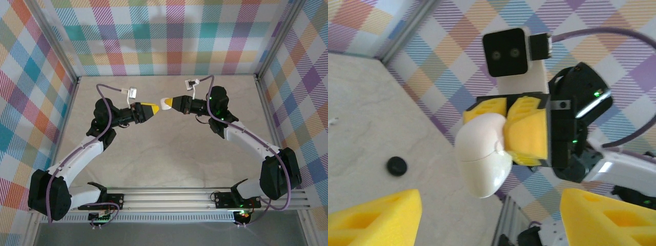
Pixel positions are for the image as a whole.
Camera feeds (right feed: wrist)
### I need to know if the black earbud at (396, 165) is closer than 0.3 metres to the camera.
no

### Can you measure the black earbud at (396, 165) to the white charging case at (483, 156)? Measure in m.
0.423 metres

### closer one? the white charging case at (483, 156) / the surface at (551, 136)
the white charging case at (483, 156)

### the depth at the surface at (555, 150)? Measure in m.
0.181 metres

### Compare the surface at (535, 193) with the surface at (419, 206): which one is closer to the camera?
the surface at (419, 206)

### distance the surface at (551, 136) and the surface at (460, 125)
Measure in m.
0.649 metres

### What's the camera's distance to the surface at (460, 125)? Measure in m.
0.809 metres

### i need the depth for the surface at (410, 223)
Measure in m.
0.082 metres

